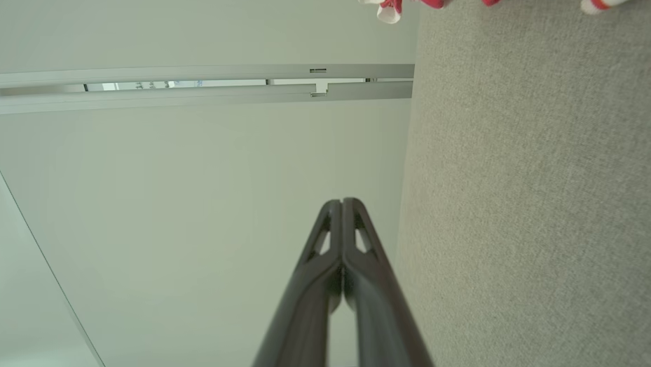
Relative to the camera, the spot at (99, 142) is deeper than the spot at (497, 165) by 52 cm.
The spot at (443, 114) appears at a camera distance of 33 cm.
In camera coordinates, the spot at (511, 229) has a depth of 22 cm.
